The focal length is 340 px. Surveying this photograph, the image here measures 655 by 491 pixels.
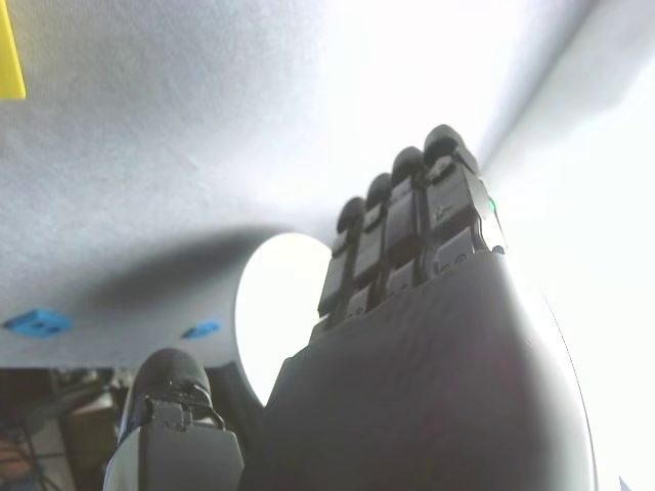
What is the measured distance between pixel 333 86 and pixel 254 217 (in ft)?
0.45

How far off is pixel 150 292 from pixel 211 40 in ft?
0.85

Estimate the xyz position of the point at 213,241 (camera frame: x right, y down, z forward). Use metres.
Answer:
(-0.124, -0.018, 0.306)

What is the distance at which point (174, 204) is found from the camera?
23.7cm

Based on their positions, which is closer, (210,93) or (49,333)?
(210,93)

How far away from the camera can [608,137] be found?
1.071ft

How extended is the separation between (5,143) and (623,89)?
0.43m

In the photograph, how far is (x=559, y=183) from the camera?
40.2 cm

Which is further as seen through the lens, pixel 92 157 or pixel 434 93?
pixel 434 93

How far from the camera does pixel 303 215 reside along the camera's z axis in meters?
0.34

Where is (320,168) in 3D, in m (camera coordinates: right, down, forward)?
(-0.025, -0.079, 0.285)

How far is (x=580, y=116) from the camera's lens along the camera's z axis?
333 millimetres

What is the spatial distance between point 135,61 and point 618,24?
0.35 meters

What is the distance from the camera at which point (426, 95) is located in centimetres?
26.8

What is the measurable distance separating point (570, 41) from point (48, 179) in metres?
0.40

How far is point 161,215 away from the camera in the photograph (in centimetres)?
24.0

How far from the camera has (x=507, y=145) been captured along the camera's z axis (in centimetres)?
42.5

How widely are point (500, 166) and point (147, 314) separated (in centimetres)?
47.3

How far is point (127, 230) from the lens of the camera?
0.24 m

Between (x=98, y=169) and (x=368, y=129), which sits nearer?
(x=98, y=169)

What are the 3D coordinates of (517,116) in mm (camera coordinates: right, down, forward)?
(189, -165, 381)
